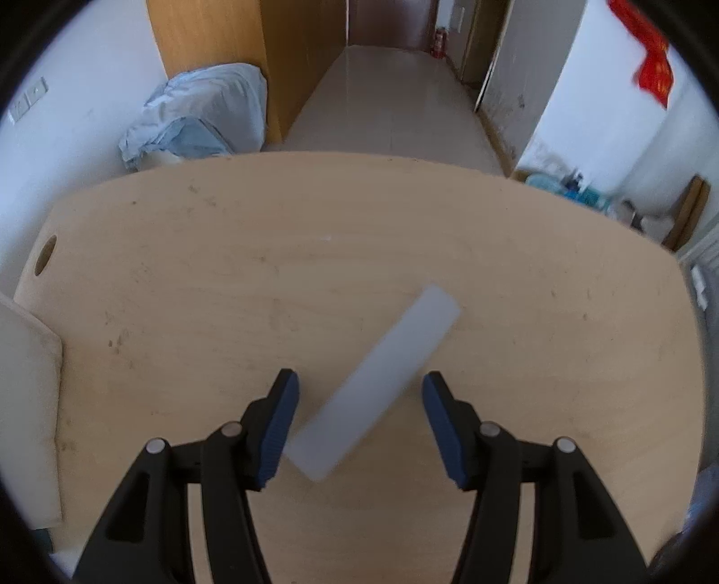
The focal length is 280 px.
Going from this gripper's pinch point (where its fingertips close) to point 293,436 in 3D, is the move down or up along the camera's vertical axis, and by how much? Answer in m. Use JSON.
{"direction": "down", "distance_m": 0.025}

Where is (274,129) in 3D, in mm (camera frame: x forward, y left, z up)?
(1196, 456, 938)

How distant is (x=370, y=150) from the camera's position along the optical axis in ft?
4.253

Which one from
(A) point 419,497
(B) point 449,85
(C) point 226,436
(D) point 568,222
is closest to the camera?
(C) point 226,436

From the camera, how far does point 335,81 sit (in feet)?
5.501

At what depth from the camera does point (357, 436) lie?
4.64 inches

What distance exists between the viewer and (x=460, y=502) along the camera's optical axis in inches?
4.12

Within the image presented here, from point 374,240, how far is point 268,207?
0.244 ft

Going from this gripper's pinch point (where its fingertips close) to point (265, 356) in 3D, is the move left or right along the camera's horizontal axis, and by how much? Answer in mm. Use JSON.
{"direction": "left", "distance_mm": 48}

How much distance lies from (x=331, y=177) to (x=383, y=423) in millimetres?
159

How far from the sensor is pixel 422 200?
0.563 ft

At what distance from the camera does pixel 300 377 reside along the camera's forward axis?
12.8cm

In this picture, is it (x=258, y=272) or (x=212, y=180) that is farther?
(x=212, y=180)

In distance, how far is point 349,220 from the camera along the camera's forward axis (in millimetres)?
163

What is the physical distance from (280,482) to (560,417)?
0.514 ft

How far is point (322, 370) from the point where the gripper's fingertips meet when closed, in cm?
2.0

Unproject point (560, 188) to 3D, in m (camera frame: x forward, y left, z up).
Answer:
(1.052, -1.041, 0.610)

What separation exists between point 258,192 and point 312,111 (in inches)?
69.97

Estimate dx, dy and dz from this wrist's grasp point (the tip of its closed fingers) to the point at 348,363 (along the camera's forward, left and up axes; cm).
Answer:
(0.2, 0.7, 0.9)

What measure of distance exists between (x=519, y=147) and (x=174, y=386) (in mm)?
1577

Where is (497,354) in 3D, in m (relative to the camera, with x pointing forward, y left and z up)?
(0.134, -0.074, -0.026)

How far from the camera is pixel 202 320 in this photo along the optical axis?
13.7cm

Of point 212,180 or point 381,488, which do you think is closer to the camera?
point 381,488

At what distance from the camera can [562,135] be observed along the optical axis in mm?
859

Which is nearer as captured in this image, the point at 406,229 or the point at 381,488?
the point at 381,488

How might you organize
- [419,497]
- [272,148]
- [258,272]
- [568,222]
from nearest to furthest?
1. [419,497]
2. [258,272]
3. [568,222]
4. [272,148]
